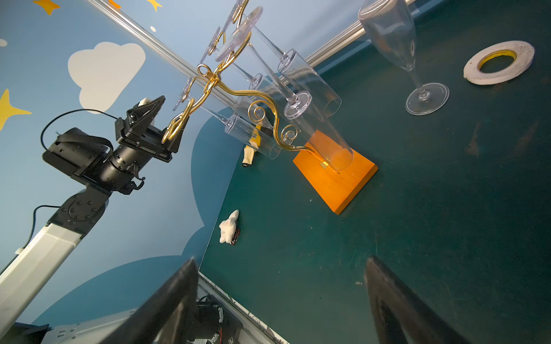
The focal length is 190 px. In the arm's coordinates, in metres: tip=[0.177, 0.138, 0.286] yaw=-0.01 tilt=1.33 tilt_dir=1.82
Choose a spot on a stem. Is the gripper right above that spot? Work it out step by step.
Stem: pixel (423, 93)
Where the gripper would land: (438, 314)
Offset right in the image ≈ 0.134 m (as if seen from straight overhead; perspective puts the point's pixel left of the landing spot)
Offset up in the image ≈ 0.303 m
Image right, in the arm's axes = (cos(yaw), sin(yaw)) = (cos(-0.01), sin(-0.01)) = (1.000, -0.010)
Image up, in the arm's axes = (-sin(yaw), cos(yaw)) = (0.010, 1.000)
Move = offset right × image right + offset up × image up = 0.134 × (1.000, -0.010) + 0.303 × (0.010, 1.000) = (0.137, 0.302) m
Target = tip + move = (0.177, 0.138) + (0.137, 0.302) = (0.314, 0.440) m
Length of the move = √(0.137² + 0.302²) = 0.332 m
Lined up (within 0.02 m)? 0.332 ≥ 0.02, so no
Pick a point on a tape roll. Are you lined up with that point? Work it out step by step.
Tape roll: pixel (475, 76)
Where the gripper would land: (438, 314)
Offset right in the image ≈ 0.197 m
Offset up in the image ≈ 0.273 m
Image right, in the arm's axes = (cos(yaw), sin(yaw)) = (cos(-0.01), sin(-0.01)) = (1.000, -0.010)
Image up, in the arm's axes = (-sin(yaw), cos(yaw)) = (0.010, 1.000)
Move = offset right × image right + offset up × image up = 0.197 × (1.000, -0.010) + 0.273 × (0.010, 1.000) = (0.200, 0.271) m
Target = tip + move = (0.177, 0.138) + (0.200, 0.271) = (0.377, 0.409) m
Length of the move = √(0.200² + 0.271²) = 0.337 m
Lined up (within 0.02 m)? 0.337 ≥ 0.02, so no
